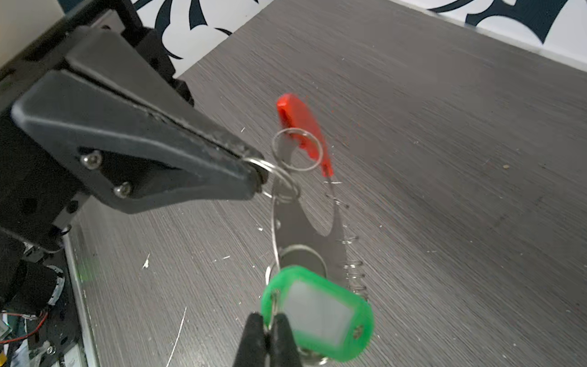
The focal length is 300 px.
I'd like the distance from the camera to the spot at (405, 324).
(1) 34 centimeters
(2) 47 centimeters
(1) 34 centimeters
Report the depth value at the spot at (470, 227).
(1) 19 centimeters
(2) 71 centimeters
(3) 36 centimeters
(3) 36 centimeters
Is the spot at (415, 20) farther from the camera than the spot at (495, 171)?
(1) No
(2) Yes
(2) Yes
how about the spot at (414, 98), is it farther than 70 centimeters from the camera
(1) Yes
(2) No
(2) No
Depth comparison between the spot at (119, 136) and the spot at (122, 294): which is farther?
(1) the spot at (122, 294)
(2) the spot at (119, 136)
(1) the spot at (122, 294)
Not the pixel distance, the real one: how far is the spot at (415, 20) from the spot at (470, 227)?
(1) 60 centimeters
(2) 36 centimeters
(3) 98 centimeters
(2) 36 centimeters
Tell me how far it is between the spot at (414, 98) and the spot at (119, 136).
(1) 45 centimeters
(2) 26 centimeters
(1) 45 centimeters
